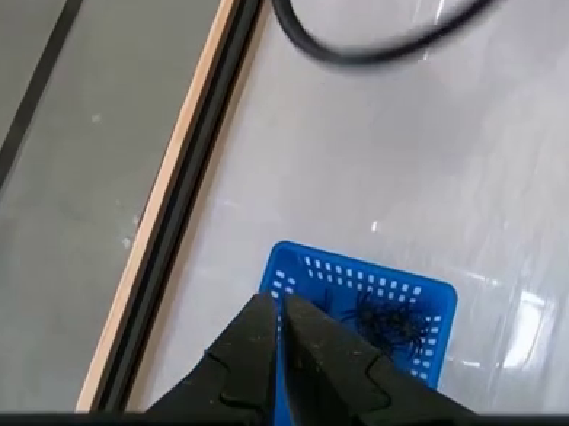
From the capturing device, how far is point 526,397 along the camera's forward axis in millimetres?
308

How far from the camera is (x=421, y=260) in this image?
13.52 inches

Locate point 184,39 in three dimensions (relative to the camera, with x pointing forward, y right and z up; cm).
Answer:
(146.3, -31.5, 53.8)

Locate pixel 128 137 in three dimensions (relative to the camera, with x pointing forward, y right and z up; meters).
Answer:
(1.403, -0.475, 0.230)

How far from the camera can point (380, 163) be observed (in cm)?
36.9

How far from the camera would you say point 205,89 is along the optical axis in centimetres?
40.6

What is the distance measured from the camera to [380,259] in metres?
0.349

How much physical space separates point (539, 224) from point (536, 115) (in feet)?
0.264

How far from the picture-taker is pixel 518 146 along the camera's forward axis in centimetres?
35.3

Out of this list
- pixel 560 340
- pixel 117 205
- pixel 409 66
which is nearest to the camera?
pixel 560 340

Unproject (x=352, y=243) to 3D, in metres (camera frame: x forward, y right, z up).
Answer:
(0.355, 0.049, -0.023)

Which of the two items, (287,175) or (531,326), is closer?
(531,326)

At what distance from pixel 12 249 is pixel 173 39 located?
0.829 m

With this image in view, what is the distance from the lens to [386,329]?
0.327 metres

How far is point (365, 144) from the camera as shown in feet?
1.230

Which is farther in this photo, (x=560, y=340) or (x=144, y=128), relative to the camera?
(x=144, y=128)

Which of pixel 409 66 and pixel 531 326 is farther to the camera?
pixel 409 66

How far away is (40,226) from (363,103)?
1.297m

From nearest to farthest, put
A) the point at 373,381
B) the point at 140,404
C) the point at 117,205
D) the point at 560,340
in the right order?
the point at 373,381, the point at 560,340, the point at 140,404, the point at 117,205

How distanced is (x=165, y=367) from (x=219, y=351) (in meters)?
0.308

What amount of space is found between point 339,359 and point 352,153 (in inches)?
12.29

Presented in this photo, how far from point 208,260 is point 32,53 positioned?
63.08 inches

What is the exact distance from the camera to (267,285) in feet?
0.988
